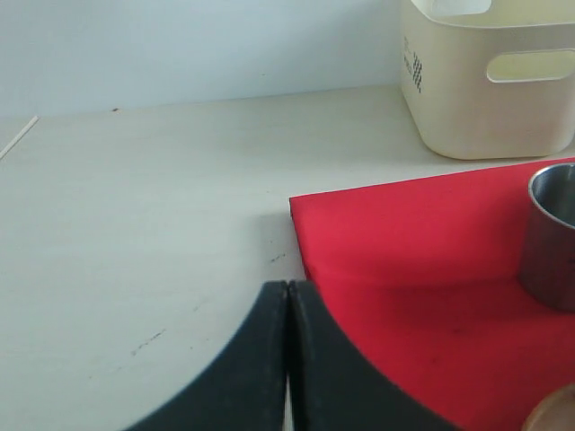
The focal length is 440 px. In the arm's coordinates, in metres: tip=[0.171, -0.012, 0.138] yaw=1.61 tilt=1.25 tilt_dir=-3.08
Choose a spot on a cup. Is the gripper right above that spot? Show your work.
Cup: pixel (550, 234)
Where the gripper would land: below the picture
Offset right in the picture ~ 0.153 m
Offset up in the picture ~ 0.125 m
Picture right, in the arm's axes = (cos(yaw), sin(yaw)) = (cos(1.61), sin(1.61)) = (-0.039, 0.999)
Picture up, in the arm's axes = (-sin(yaw), cos(yaw)) = (-0.999, -0.039)
Move = offset right * picture right + offset up * picture up = 0.153 * (-0.039, 0.999) + 0.125 * (-0.999, -0.039) = (-0.131, 0.148) m
New position = tip + move = (0.171, -0.012) + (-0.131, 0.148) = (0.040, 0.136) m
Distance to move = sqrt((-0.131)**2 + 0.148**2) = 0.198 m
Lined up (within 0.02 m)? 0.198 >= 0.02, so no
